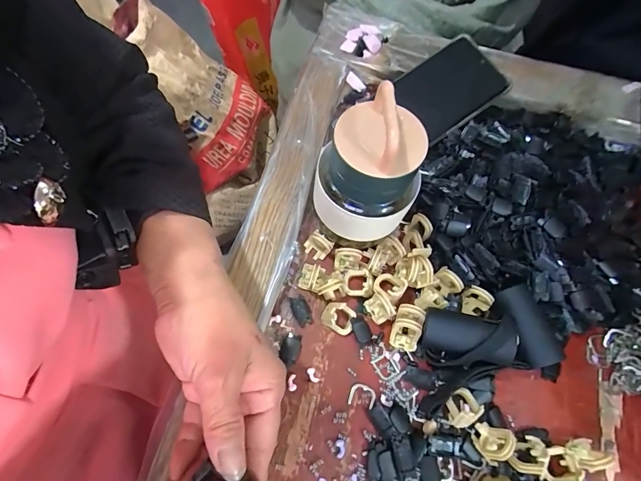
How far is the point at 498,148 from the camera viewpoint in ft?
1.047

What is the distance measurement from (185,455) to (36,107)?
192 millimetres

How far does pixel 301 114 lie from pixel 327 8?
0.178m

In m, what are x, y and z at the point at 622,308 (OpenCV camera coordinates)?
(0.249, 0.056, 0.286)

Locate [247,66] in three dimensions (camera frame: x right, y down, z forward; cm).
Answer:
(-17.6, -42.3, 84.1)

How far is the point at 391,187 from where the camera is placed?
254 mm

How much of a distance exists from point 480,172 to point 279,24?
52.4cm

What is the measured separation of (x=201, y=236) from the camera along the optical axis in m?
0.215

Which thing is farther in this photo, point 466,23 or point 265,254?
point 466,23

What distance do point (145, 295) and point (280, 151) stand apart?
176 millimetres

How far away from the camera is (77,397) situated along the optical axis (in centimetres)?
23.5

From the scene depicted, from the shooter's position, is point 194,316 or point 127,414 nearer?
point 194,316

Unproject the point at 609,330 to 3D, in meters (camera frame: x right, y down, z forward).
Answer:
(0.238, 0.074, 0.286)

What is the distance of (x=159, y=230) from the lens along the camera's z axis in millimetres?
213

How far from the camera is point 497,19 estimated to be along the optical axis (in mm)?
412

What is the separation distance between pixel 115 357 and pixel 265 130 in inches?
27.16

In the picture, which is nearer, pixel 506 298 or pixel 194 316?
pixel 194 316

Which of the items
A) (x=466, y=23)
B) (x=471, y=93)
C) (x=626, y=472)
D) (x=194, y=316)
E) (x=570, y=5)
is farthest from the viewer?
(x=570, y=5)

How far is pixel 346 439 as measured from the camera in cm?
24.9

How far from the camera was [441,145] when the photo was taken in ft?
1.086

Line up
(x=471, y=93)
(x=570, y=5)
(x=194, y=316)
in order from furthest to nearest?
(x=570, y=5)
(x=471, y=93)
(x=194, y=316)

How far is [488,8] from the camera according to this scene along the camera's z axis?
0.406 m

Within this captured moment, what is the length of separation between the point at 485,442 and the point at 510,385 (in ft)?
0.157
